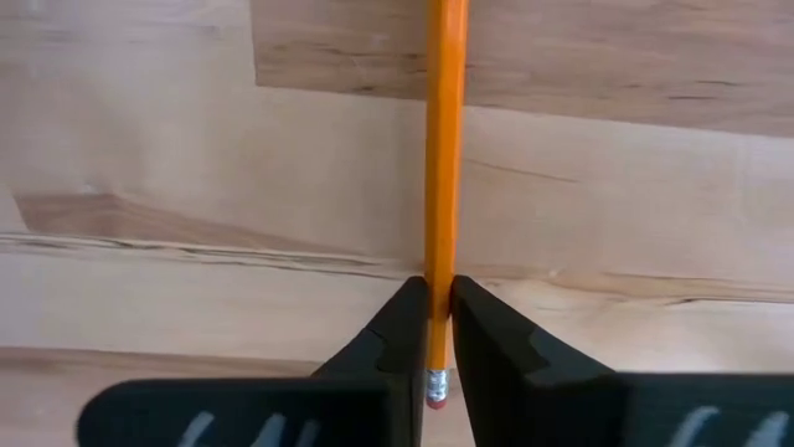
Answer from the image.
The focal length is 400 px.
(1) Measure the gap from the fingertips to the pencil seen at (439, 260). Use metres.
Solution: 0.013 m
